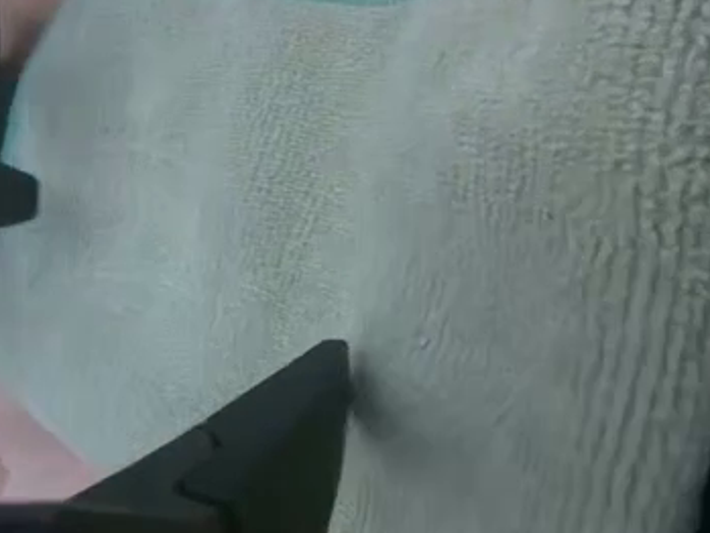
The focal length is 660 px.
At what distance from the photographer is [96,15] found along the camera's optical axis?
0.623 ft

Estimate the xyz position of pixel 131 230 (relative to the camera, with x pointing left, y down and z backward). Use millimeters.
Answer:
(54, -9, -166)

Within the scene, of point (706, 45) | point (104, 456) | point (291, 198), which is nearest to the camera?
point (706, 45)

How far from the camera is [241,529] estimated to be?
6.2 centimetres

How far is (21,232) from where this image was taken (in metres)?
0.204

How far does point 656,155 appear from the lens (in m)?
0.071

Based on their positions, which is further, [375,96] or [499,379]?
[375,96]

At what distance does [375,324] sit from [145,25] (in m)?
0.113

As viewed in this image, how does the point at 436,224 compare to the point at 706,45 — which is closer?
the point at 706,45

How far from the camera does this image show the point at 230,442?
7.1 cm

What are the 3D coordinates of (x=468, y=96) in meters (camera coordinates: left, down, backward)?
(-0.017, -0.025, -0.094)

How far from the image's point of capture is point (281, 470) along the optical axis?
0.073m

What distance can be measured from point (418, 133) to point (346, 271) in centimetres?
2.7

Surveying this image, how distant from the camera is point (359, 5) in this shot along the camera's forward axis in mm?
122

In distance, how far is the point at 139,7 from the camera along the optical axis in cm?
17.6

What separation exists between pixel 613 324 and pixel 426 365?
0.096 feet

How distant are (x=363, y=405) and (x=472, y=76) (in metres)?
0.053

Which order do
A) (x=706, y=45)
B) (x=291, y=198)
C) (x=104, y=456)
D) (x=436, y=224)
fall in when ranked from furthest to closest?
(x=104, y=456) → (x=291, y=198) → (x=436, y=224) → (x=706, y=45)

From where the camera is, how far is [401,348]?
98mm

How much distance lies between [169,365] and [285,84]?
0.066 metres

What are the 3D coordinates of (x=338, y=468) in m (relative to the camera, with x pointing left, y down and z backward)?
(0.002, 0.030, -0.098)

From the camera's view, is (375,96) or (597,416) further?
(375,96)

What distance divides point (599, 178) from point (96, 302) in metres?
0.136
